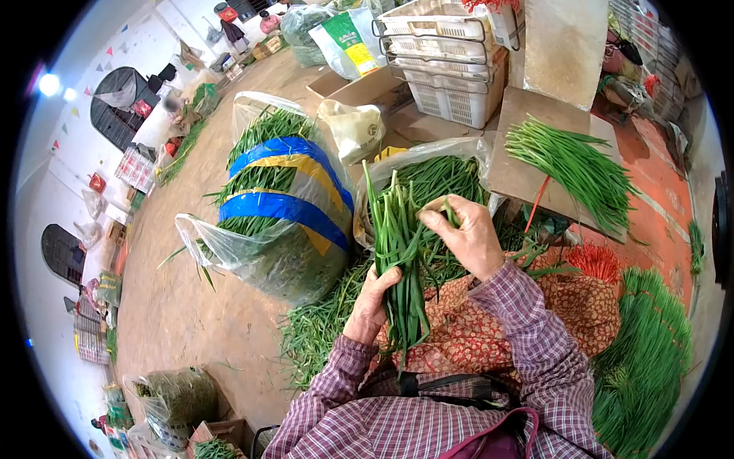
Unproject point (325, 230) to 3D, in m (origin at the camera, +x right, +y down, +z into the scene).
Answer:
(-0.135, -0.001, 0.660)

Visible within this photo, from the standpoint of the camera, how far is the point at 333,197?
68.8 centimetres

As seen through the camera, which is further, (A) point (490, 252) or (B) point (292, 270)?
(B) point (292, 270)

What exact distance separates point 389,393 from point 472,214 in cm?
34.7

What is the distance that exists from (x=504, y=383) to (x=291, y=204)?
58.7cm

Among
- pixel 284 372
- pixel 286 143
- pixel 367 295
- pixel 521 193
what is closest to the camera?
pixel 367 295

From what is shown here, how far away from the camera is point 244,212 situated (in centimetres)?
52.0

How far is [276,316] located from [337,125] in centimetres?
90.8

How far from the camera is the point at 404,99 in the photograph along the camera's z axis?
46.06 inches

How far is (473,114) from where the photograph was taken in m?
0.934

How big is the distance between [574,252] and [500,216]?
0.346 meters

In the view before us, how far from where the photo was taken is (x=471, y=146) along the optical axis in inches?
24.59

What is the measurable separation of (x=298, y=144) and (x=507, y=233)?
2.465 ft

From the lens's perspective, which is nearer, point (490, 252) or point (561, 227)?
point (490, 252)

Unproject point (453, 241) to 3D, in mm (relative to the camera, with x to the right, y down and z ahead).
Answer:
(94, 12, 268)

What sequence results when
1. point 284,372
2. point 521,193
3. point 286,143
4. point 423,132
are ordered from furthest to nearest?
1. point 423,132
2. point 284,372
3. point 286,143
4. point 521,193

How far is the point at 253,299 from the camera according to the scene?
1045 millimetres

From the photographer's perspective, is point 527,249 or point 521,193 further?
point 521,193

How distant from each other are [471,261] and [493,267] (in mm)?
27

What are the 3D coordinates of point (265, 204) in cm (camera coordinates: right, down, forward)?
(-25.4, -6.2, 51.2)

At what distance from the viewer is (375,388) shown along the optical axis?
0.379 metres

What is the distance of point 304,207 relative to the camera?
560 mm

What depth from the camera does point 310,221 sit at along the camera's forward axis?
57.3 cm
